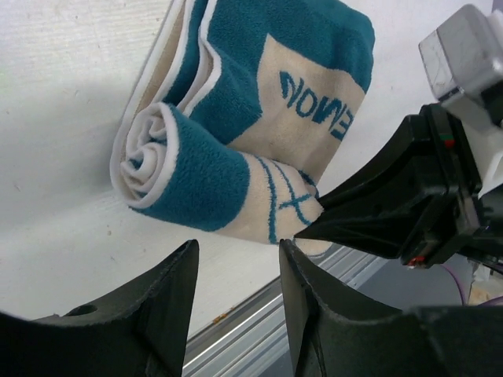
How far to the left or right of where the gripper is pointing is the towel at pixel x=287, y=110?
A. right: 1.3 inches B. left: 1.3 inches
A
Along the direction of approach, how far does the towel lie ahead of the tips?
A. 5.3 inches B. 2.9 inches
A
